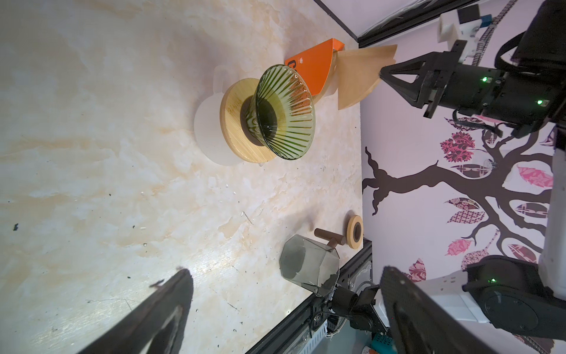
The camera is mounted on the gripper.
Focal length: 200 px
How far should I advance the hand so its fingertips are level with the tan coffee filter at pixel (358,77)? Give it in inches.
Estimated 13.3 inches.
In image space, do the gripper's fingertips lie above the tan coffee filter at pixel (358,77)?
No.
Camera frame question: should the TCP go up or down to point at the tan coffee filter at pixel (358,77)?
That's a move up.
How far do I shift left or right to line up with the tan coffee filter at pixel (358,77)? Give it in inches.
Roughly 5.5 inches to the right for the tan coffee filter at pixel (358,77).
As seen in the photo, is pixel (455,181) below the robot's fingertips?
No.
